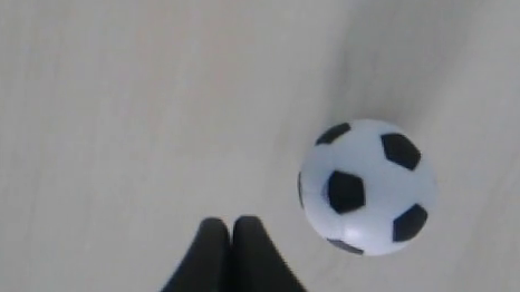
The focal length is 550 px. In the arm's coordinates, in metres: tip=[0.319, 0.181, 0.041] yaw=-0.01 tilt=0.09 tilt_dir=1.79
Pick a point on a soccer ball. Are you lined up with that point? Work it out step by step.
Soccer ball: pixel (366, 181)
Spot straight below the gripper: (234, 179)
Offset right in the picture: about 0.031 m
Offset up in the picture: about 0.014 m
Picture right, in the arm's axes = (cos(yaw), sin(yaw)) = (cos(-0.01), sin(-0.01)) = (1.000, -0.010)
Picture up, in the arm's axes = (-sin(yaw), cos(yaw)) = (0.010, 1.000)
Move = offset right * picture right + offset up * picture up = 0.031 * (1.000, -0.010) + 0.014 * (0.010, 1.000) = (0.031, 0.014) m
Target = tip + move = (0.319, 0.181) + (0.031, 0.014) = (0.350, 0.195) m
Distance to move = sqrt(0.031^2 + 0.014^2) = 0.034 m
Lined up (within 0.02 m)? 0.034 >= 0.02, so no
